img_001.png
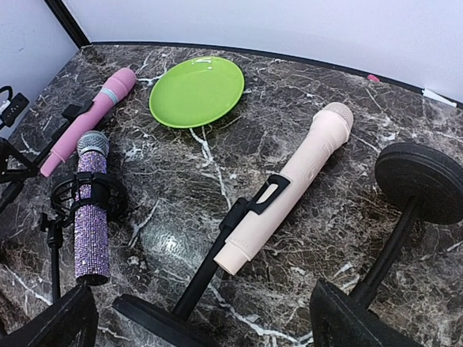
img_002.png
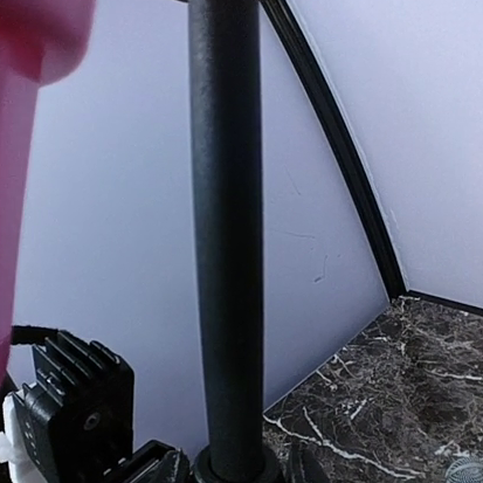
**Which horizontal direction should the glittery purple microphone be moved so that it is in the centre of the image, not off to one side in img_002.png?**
left

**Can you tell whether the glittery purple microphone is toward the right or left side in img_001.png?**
left

